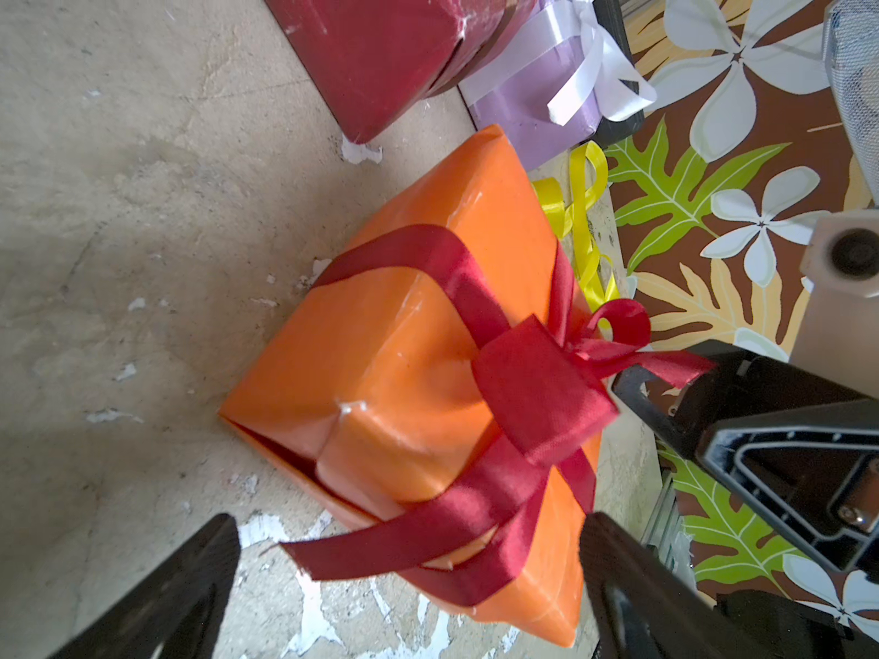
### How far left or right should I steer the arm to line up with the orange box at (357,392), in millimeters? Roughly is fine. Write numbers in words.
left: thirteen millimetres

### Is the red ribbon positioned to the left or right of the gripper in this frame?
right

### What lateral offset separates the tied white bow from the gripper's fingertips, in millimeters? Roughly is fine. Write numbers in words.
right: seventy-two millimetres

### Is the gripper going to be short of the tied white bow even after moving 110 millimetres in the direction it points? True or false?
true

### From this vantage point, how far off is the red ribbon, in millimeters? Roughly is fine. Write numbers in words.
ninety-six millimetres

